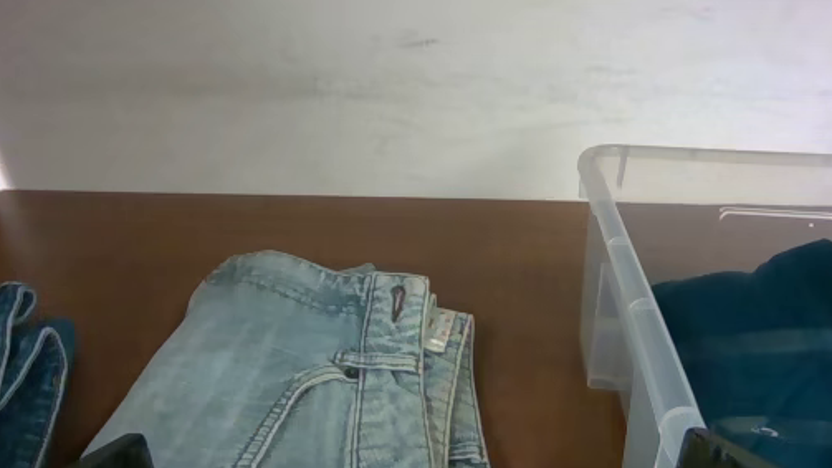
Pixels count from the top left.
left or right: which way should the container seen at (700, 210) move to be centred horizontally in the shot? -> left
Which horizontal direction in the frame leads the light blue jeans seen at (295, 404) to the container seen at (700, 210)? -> right
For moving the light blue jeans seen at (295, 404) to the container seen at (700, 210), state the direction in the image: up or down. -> up
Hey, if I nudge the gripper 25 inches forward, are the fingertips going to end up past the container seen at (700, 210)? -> yes
